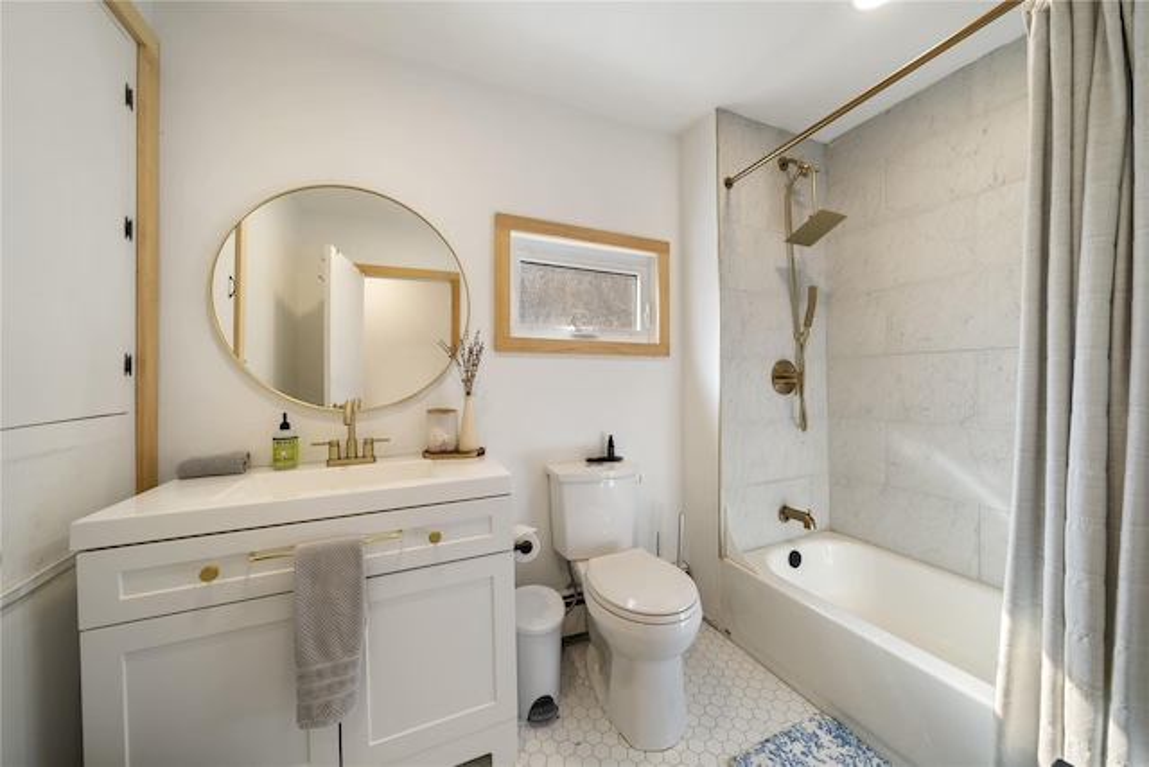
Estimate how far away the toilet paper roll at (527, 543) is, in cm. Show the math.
Edge pixels: (526, 525), (526, 562)
Actual span ≈ 13.3 cm
Apparent span = 562 − 525 = 37 px
Focal length ≈ 390 px
Depth = focal length × actual span / apparent span = 390 × 13.3 / 37 = 140.2 cm
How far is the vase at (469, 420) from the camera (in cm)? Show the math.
Edge pixels: (469, 395), (469, 452)
Actual span ≈ 21.8 cm
Apparent span = 452 − 395 = 57 px
Depth = focal length × actual span / apparent span = 390 × 21.8 / 57 = 149.2 cm
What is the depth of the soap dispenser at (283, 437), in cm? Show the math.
Edge pixels: (285, 412), (285, 469)
Actual span ≈ 18.9 cm
Apparent span = 469 − 412 = 57 px
Depth = focal length × actual span / apparent span = 390 × 18.9 / 57 = 129.3 cm
